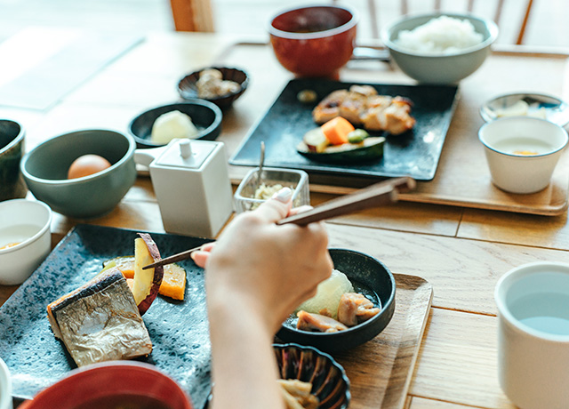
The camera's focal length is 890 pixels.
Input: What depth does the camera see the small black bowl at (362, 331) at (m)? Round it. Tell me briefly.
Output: Its depth is about 0.70 m.
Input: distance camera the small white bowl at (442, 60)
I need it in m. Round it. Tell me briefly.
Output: 1.03 m or so.
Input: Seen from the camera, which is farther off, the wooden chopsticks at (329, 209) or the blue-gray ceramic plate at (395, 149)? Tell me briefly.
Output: That's the blue-gray ceramic plate.
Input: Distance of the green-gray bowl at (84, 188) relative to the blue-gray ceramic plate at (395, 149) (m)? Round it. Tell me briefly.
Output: Somewhere around 0.33 m.
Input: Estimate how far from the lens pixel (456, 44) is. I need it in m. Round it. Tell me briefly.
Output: Somewhere near 1.07 m.
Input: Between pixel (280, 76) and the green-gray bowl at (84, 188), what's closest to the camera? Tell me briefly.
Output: It looks like the green-gray bowl at (84, 188) is nearer.
